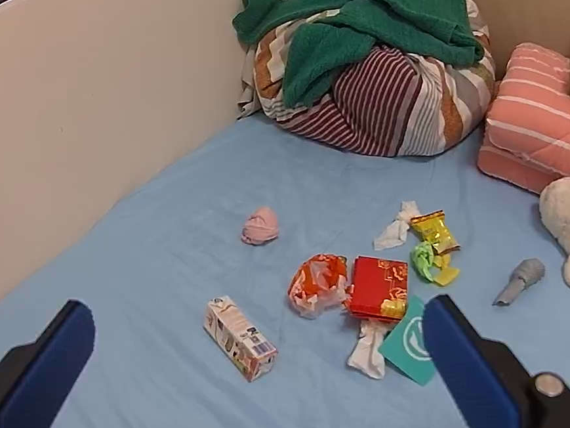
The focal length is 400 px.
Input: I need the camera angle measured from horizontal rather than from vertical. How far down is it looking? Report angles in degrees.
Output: 43°
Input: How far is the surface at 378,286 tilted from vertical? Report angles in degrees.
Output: 76°
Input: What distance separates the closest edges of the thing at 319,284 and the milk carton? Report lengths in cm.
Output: 6.7 cm
